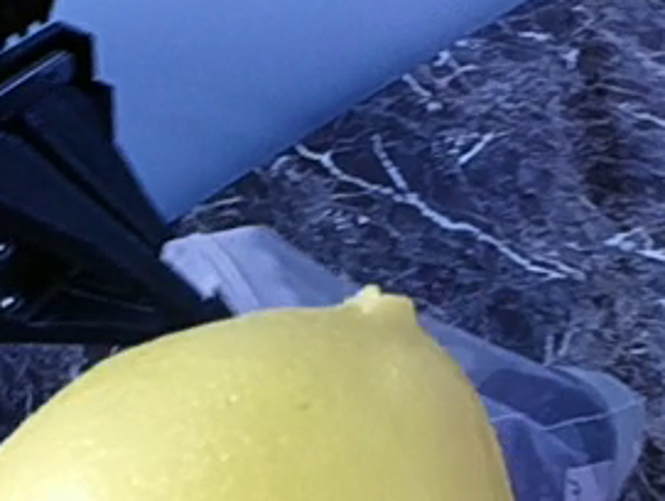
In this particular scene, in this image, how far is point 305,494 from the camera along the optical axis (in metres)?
0.071

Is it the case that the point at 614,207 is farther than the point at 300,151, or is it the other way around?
the point at 300,151

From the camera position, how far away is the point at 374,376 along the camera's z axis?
0.267 feet

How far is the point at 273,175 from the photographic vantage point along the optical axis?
2.313ft

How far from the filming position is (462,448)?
83 millimetres

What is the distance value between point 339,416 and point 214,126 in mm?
672

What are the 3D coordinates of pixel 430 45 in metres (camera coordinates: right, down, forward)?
(0.098, -0.199, 0.805)

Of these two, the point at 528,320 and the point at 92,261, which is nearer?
the point at 92,261

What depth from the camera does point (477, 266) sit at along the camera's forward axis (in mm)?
571

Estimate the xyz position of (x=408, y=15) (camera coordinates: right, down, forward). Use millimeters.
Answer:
(74, -220, 774)

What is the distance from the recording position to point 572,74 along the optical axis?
2.226 feet

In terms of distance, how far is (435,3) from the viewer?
782 millimetres

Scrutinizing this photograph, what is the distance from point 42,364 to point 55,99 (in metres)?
0.466

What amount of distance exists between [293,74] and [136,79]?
5.77 inches

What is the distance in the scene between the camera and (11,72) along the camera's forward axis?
0.741ft

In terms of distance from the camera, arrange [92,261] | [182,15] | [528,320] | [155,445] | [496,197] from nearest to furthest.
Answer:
1. [155,445]
2. [92,261]
3. [528,320]
4. [496,197]
5. [182,15]

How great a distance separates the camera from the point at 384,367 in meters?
0.083

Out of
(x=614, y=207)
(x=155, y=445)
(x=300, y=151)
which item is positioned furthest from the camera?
(x=300, y=151)

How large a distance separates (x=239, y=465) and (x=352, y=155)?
0.629m

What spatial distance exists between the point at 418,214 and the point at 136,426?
21.88 inches

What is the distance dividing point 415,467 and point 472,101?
2.099 ft

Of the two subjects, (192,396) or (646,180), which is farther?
(646,180)

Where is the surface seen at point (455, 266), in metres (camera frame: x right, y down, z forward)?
(0.085, 0.011, 0.578)
